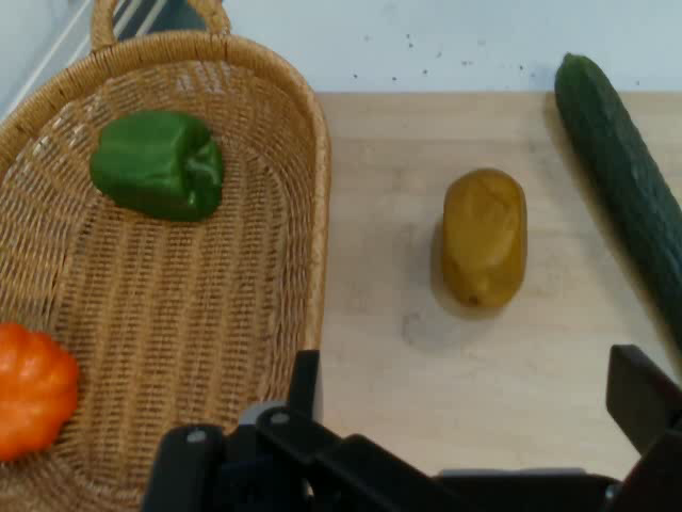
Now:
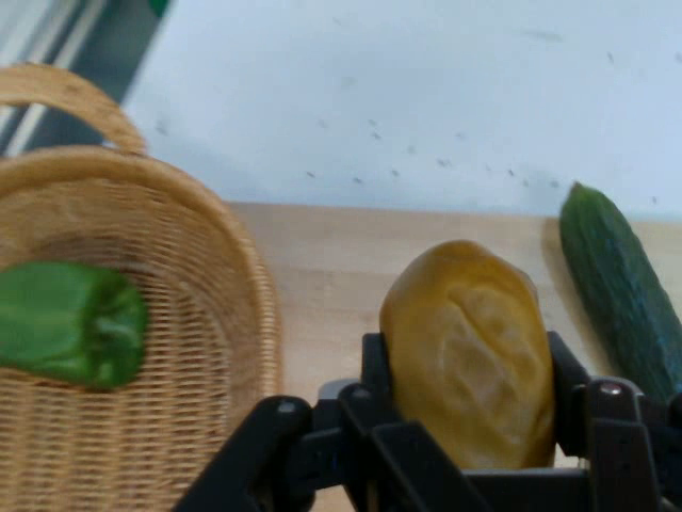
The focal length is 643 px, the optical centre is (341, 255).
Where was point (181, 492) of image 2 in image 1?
[246, 293]
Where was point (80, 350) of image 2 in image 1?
[176, 172]
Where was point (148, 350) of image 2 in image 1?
[222, 196]
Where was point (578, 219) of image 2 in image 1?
[568, 78]
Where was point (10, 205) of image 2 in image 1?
[120, 83]
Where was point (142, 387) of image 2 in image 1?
[217, 222]
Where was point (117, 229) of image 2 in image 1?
[201, 108]
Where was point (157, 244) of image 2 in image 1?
[231, 118]
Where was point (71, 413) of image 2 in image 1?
[162, 242]
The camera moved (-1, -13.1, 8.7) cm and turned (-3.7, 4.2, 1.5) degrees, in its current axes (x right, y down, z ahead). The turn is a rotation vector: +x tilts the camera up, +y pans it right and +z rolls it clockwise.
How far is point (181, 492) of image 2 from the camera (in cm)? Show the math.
Match in image 1: (246, 293)
Lens distortion: small
Corrected for the turn = (246, 293) rotated by (3.7, -4.2, -1.5) degrees = (198, 255)
Parallax in y = 255 - 492 = -237 px
Pixels from centre = 255 - 255 = 0 px
Depth = (focal length * move down - pixels from centre * move ahead) / parallax = (643 * (-13.1) - 0 * 8.7) / (-237) = (-8423.3 - 0) / (-237) = -8423.3 / (-237) = 35.5 cm
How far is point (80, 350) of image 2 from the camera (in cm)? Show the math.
Match in image 1: (176, 172)
Lens distortion: small
Corrected for the turn = (176, 172) rotated by (3.7, -4.2, -1.5) degrees = (120, 132)
Parallax in y = 132 - 350 = -218 px
Pixels from centre = 132 - 255 = -123 px
Depth = (focal length * move down - pixels from centre * move ahead) / parallax = (643 * (-13.1) - (-123) * 8.7) / (-218) = (-8423.3 - (-1070.1)) / (-218) = -7353.2 / (-218) = 33.7 cm
